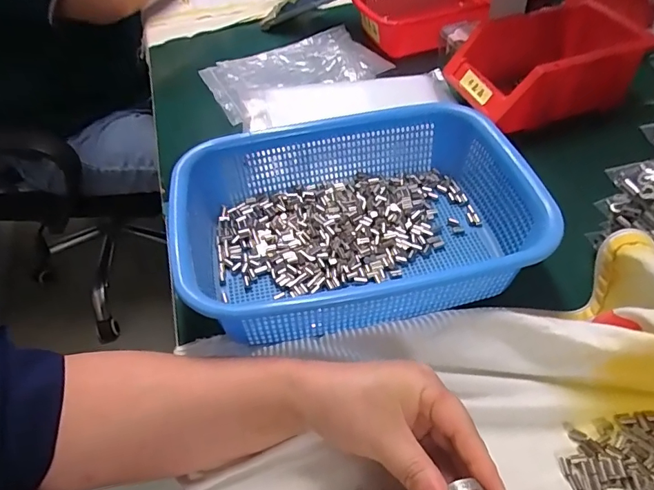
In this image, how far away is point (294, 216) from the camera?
0.44 meters

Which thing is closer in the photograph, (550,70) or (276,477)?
(276,477)

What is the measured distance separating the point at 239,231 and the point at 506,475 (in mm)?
297

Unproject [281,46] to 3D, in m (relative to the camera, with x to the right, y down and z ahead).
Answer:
(-0.069, -0.296, 0.726)

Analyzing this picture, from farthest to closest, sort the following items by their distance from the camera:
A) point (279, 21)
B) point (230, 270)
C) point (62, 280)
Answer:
point (62, 280) → point (279, 21) → point (230, 270)

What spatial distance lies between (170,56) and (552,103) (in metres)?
0.62

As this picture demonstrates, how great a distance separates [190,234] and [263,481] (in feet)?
0.77

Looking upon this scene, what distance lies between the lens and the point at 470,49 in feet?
1.82

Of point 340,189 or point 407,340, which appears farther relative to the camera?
point 340,189

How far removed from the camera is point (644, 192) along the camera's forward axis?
33.3cm

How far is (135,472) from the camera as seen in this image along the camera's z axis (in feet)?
0.94

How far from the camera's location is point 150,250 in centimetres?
140.1

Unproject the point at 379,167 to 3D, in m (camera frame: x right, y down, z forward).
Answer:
(0.053, -0.078, 0.479)

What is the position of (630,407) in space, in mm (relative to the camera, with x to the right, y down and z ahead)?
(212, 114, 314)

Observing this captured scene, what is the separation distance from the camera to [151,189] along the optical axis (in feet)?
3.23

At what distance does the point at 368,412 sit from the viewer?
0.850ft

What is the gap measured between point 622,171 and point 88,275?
1.45m

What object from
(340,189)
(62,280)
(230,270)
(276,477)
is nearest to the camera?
(276,477)

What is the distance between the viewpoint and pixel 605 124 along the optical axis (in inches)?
21.57

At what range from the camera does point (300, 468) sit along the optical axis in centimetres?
30.1

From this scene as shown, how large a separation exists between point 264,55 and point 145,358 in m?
0.52

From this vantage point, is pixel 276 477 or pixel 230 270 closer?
pixel 276 477

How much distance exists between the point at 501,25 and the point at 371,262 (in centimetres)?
33.4
